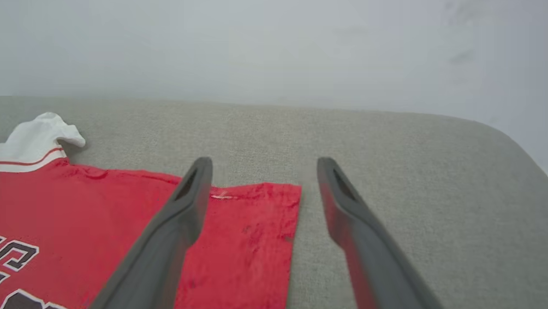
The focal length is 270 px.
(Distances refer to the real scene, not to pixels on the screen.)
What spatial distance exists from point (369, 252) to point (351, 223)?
0.40 inches

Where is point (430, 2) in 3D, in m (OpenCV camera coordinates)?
(0.272, -0.264, 0.459)

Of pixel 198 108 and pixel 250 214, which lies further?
pixel 198 108

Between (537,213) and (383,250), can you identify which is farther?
(537,213)

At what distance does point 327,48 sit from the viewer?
534 millimetres

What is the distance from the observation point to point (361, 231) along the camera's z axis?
0.077 meters

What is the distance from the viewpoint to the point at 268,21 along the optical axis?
51.5cm

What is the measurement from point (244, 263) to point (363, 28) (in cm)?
47.2

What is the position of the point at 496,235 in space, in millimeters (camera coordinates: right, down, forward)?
(205, 74, 248)

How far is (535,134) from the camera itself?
1.930 ft

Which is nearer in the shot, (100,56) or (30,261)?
(30,261)

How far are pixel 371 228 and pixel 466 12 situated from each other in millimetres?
560

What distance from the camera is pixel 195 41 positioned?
0.557 m

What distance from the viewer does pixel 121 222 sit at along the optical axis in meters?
0.248

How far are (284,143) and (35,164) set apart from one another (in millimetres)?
314

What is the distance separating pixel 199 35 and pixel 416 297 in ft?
1.948

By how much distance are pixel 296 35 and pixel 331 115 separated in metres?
0.216

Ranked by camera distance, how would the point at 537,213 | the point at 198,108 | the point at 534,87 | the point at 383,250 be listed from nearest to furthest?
the point at 383,250 → the point at 537,213 → the point at 198,108 → the point at 534,87

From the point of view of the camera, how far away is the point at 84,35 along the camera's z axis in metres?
0.578

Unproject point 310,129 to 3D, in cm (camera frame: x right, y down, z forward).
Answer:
(4.9, -3.5, 36.9)

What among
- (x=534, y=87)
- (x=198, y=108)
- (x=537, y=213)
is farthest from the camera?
(x=534, y=87)

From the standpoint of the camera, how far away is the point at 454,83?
1.783 ft

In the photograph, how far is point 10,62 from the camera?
0.650 meters
